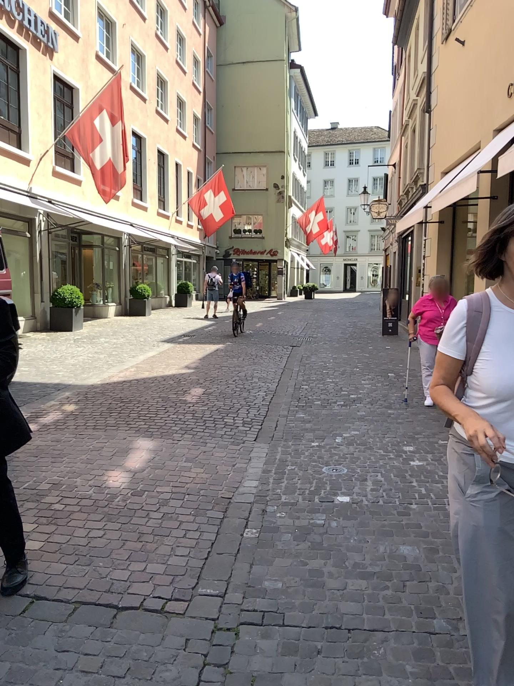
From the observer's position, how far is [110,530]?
336 cm

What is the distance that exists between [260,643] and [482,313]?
64.8 inches

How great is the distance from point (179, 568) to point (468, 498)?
5.75 ft

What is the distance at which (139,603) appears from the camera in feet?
8.72

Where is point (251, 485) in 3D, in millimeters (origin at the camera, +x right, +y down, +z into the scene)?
(-47, 1053, 4180)

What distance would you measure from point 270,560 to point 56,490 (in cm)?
167

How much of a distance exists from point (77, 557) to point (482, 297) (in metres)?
2.44

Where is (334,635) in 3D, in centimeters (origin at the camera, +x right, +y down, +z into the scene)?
(33, 125, 244)

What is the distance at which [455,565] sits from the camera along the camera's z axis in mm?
2947

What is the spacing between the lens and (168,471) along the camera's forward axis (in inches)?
173

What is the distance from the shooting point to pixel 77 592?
8.93ft

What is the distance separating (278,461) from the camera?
4.70 meters

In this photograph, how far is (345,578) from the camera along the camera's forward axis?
288 cm

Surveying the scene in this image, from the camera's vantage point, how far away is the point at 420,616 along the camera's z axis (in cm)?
255

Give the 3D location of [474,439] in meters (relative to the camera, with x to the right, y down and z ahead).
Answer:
(0.62, 0.28, 1.65)

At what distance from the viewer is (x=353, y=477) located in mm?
4305
